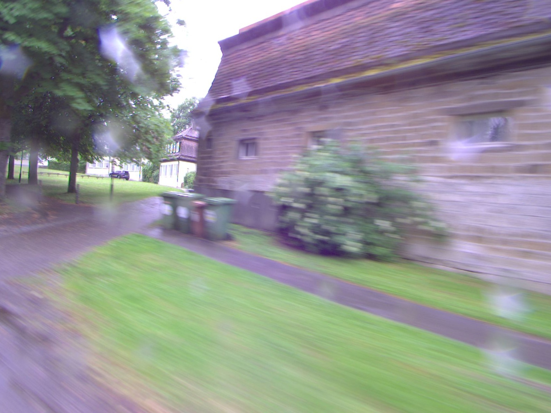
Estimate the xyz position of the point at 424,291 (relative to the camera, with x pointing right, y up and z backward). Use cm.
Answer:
(244, -135, -566)

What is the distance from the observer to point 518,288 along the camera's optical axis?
263 inches

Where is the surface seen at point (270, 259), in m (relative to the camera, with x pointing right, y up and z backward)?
(-0.10, -1.08, -7.22)

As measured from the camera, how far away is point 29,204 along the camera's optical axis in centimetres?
1372

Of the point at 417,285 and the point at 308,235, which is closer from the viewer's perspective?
the point at 417,285

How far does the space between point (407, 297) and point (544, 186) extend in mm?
3571

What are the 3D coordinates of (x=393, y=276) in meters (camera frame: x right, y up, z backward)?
(2.24, -1.28, -6.53)

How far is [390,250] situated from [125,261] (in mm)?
5571

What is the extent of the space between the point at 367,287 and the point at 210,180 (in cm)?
915

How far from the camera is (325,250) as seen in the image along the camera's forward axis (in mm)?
7672

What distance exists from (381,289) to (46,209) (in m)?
12.4

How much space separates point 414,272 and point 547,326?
8.19ft

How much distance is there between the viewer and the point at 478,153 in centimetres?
728

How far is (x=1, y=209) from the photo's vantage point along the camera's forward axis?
9.88m

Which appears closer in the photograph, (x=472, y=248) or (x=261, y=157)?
(x=472, y=248)

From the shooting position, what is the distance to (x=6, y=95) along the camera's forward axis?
10504mm

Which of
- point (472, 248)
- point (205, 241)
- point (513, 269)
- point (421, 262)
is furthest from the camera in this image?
point (205, 241)

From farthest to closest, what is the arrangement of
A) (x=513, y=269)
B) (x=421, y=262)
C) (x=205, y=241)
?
1. (x=205, y=241)
2. (x=421, y=262)
3. (x=513, y=269)

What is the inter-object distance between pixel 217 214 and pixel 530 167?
659 cm

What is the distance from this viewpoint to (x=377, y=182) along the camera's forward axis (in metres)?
8.63

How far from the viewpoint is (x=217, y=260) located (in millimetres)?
6780

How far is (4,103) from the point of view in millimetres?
10394

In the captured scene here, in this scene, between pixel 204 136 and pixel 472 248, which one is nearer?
pixel 472 248
